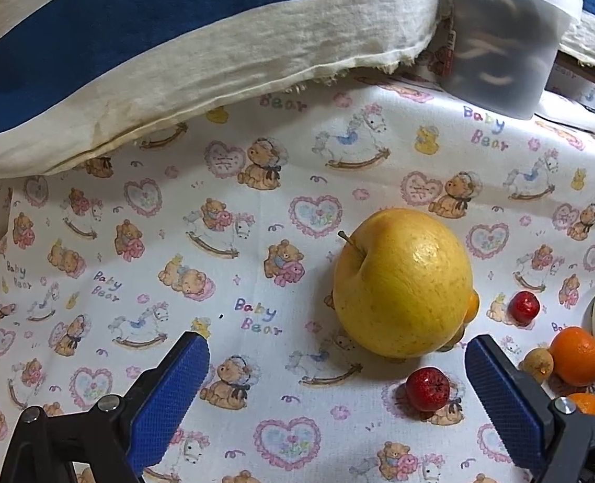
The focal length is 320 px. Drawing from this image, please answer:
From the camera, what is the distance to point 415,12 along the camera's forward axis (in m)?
0.14

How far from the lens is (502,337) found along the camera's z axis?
0.20 metres

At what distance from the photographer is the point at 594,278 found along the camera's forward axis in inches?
8.42

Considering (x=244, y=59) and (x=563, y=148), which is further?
(x=563, y=148)

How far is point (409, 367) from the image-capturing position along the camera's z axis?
7.49 inches

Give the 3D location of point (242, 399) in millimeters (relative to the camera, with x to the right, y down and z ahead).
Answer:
(-35, 92, 172)

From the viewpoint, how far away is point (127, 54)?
0.13 metres

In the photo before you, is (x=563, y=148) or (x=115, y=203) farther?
(x=115, y=203)

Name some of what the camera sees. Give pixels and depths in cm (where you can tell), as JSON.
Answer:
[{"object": "big yellow apple", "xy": [403, 283], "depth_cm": 14.9}, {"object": "small red fruit", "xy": [428, 388], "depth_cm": 15.6}, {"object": "clear plastic tub", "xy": [504, 37]}, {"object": "striped cloth bag", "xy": [153, 26], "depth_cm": 12.1}]

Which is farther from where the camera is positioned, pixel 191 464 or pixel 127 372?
pixel 127 372

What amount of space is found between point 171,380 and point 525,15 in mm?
253

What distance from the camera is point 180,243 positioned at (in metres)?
0.24

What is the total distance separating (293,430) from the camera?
0.16 m

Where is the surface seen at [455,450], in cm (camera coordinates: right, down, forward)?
(8.8, 12.3, 14.1)

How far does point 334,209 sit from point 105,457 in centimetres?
19.5

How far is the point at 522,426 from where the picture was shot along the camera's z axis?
0.185 ft

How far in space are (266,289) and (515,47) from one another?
24.3 centimetres

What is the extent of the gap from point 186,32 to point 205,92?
34 mm
